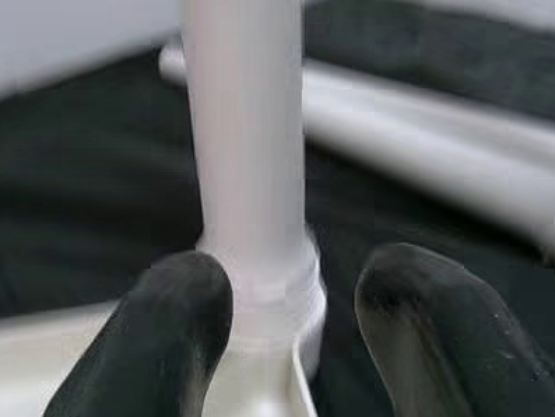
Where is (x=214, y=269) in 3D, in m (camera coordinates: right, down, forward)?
(-0.010, 0.010, 0.091)

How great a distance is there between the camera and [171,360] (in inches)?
2.56

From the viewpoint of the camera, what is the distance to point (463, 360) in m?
0.064

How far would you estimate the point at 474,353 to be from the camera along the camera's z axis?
0.210 feet

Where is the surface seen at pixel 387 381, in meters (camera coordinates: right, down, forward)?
(0.018, 0.028, 0.090)

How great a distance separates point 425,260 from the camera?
3.37 inches

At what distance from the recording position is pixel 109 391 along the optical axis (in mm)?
60

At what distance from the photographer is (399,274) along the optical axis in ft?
0.275

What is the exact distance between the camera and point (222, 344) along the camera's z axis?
0.283ft

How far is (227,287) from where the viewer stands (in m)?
0.091

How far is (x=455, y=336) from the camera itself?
66 mm
